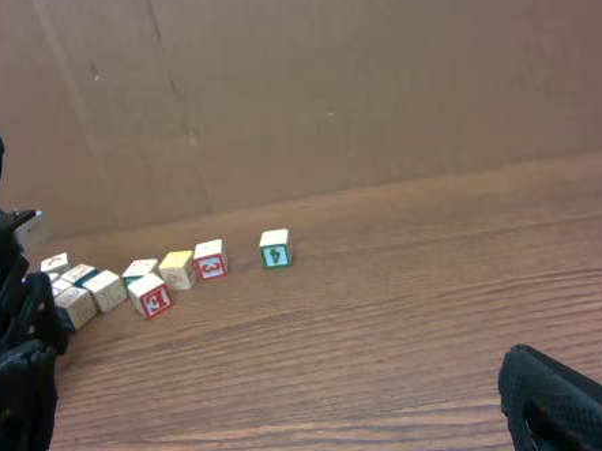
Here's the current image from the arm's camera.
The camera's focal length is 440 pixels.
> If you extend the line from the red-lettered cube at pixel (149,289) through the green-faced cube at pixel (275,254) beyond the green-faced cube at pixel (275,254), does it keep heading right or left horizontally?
Right.
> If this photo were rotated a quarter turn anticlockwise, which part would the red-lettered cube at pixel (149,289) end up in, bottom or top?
Bottom.
